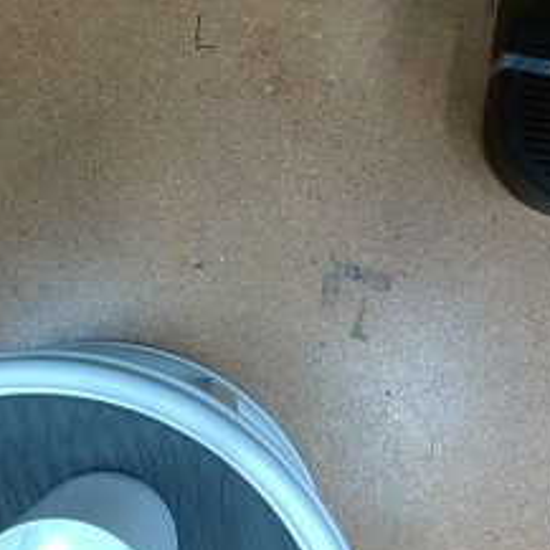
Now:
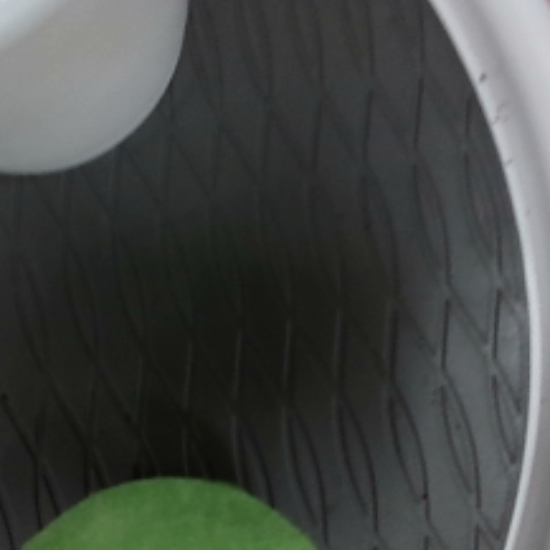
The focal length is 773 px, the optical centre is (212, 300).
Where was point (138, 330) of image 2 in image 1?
out of view
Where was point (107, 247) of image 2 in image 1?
out of view
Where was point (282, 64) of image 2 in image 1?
out of view
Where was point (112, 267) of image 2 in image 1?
out of view
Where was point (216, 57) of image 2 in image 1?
out of view
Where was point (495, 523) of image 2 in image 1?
out of view
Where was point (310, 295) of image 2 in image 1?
out of view
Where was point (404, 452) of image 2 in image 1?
out of view
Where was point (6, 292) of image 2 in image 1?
out of view
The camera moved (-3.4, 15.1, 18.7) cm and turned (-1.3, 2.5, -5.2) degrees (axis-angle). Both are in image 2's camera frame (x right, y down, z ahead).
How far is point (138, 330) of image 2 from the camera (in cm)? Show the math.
Same point in image 1: out of view, so can't triangulate
Depth by eye ≈ 15.2 cm
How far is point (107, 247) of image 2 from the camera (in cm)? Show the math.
Same point in image 1: out of view, so can't triangulate
Depth by eye ≈ 15.2 cm
